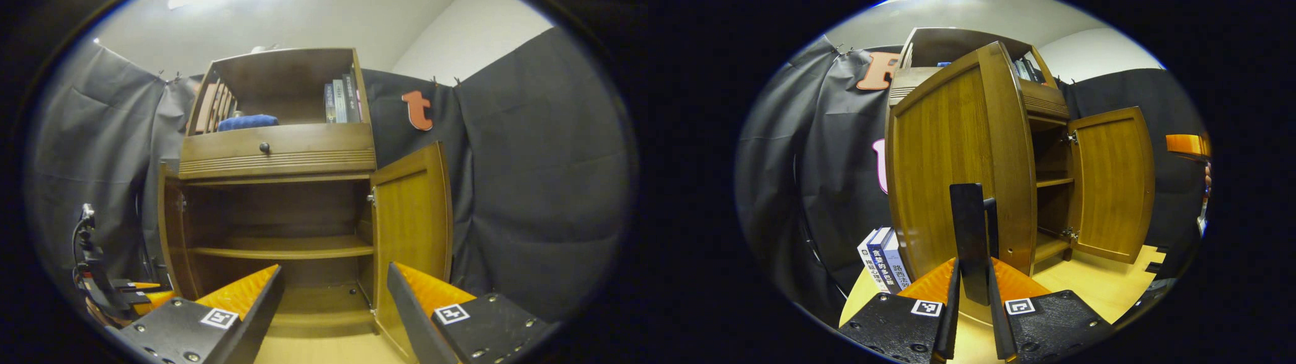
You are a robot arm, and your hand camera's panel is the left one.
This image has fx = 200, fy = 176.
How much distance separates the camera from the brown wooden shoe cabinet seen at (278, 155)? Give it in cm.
47.7 cm or so.

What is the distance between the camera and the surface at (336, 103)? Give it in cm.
Approximately 64.3 cm.

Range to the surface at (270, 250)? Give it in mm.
It's about 531 mm away.

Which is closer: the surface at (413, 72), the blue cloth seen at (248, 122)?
the blue cloth seen at (248, 122)

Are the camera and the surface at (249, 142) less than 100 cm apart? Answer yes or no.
yes

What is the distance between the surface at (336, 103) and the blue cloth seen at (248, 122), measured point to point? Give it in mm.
Roughly 310 mm in a straight line.

